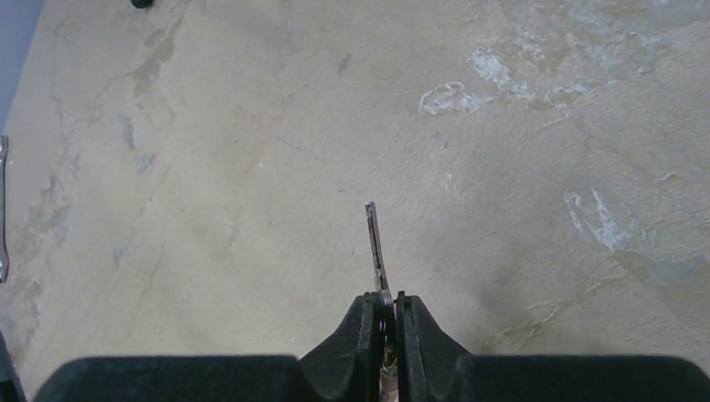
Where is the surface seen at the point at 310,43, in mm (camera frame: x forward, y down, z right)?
(246, -83, -23)

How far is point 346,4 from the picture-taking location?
9.13 inches

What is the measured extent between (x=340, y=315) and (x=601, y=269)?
0.114 m

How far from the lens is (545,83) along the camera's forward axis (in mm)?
161

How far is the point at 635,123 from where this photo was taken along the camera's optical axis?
140mm

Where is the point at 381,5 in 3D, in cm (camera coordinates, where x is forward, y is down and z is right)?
(21.7, -9.3, 1.3)

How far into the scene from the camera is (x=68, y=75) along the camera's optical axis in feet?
1.514

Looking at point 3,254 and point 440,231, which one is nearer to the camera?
point 440,231

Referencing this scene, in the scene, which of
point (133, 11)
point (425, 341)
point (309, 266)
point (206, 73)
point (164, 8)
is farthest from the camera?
point (133, 11)

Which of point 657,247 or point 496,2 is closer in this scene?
point 657,247

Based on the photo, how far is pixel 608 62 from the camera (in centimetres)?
14.8

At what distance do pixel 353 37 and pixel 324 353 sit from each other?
0.173 metres

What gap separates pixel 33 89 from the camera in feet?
1.712

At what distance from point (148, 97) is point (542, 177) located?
30.0 cm

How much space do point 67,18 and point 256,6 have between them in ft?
1.030

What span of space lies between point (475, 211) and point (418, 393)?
109mm

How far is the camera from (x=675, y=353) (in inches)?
4.96

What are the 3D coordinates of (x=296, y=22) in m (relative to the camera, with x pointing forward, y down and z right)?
(0.255, -0.098, -0.031)

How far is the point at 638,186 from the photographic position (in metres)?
0.138

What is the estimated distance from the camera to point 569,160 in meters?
0.152

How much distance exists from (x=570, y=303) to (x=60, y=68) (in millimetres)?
517

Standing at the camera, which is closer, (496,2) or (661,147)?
(661,147)

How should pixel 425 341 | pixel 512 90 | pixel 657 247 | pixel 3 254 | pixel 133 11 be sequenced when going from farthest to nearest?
pixel 3 254 > pixel 133 11 > pixel 512 90 > pixel 657 247 > pixel 425 341
